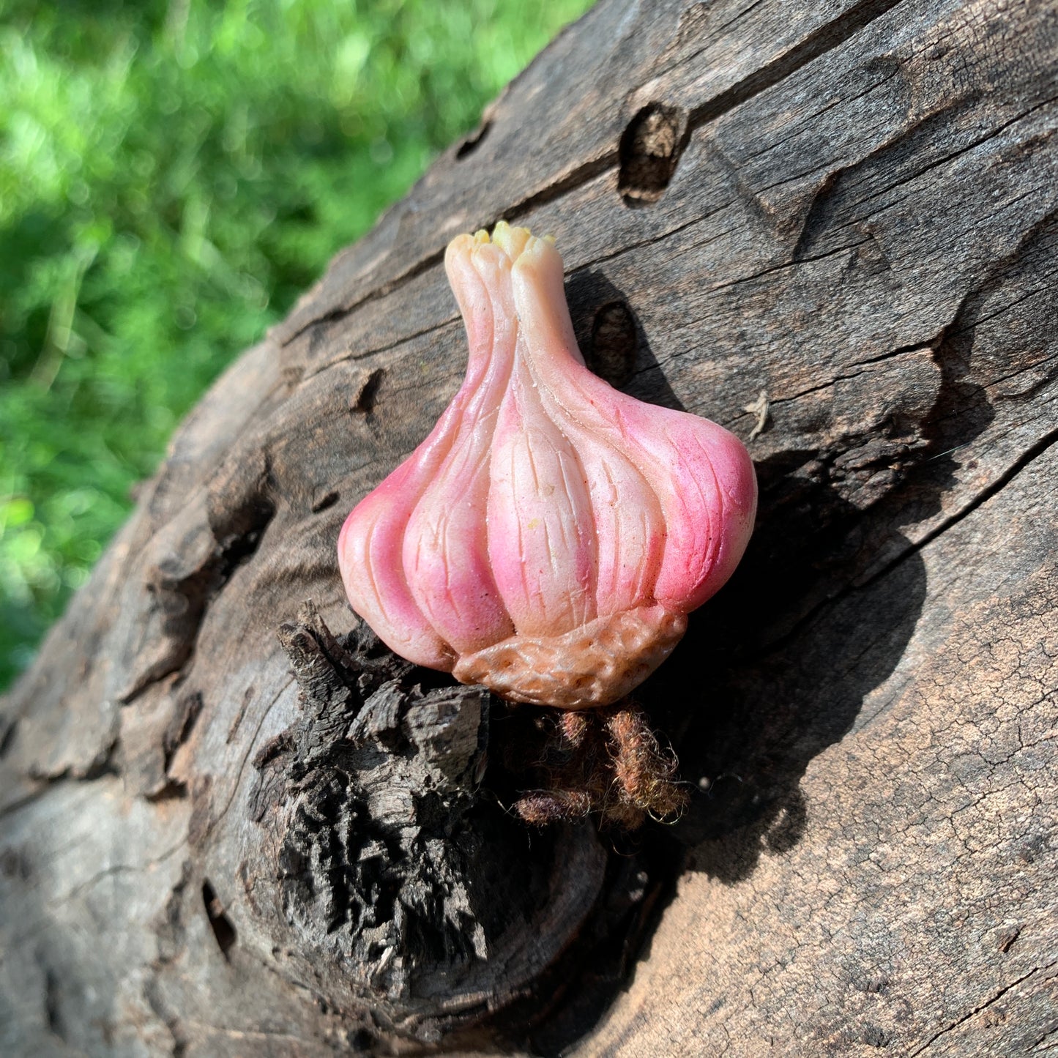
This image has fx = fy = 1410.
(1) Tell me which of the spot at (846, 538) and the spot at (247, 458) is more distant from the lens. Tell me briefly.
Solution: the spot at (247, 458)
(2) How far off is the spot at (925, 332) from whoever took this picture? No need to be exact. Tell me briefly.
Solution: Around 14 cm.
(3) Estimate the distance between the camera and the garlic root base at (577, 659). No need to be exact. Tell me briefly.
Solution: Its depth is about 13 cm.
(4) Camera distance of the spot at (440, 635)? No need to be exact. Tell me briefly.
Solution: I'd say 13 cm.
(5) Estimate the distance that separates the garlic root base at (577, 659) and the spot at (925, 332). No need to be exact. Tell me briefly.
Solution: They're about 5 cm apart.
